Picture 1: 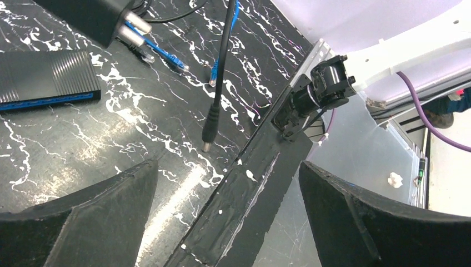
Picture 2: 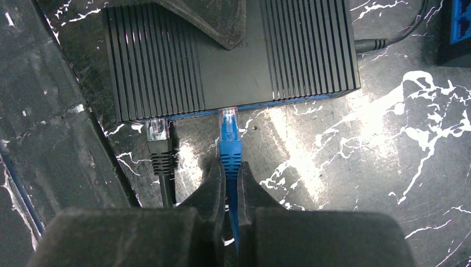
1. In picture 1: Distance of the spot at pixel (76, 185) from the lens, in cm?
30.2 centimetres
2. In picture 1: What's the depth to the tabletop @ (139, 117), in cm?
37.1 centimetres
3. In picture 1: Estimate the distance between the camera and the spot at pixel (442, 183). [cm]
242.4 centimetres
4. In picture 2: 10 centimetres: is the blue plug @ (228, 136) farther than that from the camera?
yes
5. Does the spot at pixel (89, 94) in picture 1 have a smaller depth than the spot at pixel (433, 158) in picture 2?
no
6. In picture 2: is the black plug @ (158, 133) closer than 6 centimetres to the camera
no
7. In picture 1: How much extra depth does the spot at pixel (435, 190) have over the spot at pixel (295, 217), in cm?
197.0 centimetres
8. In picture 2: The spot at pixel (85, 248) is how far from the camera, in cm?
3.1 centimetres
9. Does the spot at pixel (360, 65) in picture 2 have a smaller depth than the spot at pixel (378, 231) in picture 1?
no
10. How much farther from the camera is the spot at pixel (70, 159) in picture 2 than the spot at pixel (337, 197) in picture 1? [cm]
6.7 centimetres
